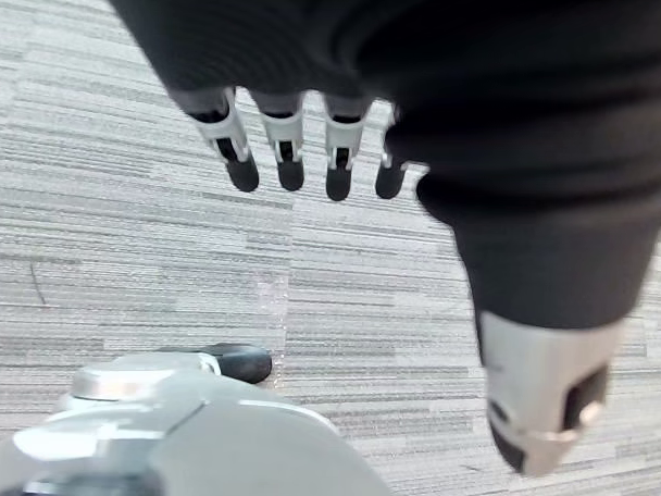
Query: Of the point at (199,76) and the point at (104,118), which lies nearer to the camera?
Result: point at (199,76)
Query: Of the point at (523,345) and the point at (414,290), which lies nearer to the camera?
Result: point at (523,345)
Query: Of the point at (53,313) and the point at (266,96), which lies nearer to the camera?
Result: point at (266,96)
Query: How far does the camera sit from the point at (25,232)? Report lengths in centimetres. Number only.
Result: 53.0
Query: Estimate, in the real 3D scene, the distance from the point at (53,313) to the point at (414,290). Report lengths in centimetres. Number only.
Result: 62.8
